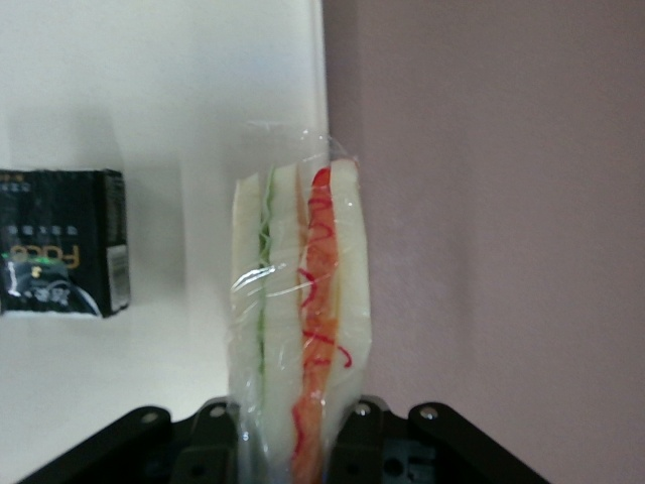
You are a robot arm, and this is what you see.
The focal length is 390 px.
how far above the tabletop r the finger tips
approx. 0.068 metres
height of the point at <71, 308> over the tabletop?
approx. 0.029 metres
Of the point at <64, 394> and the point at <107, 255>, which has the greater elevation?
the point at <107, 255>
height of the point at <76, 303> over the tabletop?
approx. 0.029 metres
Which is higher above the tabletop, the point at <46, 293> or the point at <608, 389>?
the point at <46, 293>
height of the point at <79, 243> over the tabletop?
approx. 0.029 metres
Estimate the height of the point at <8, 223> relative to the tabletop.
approx. 0.030 metres
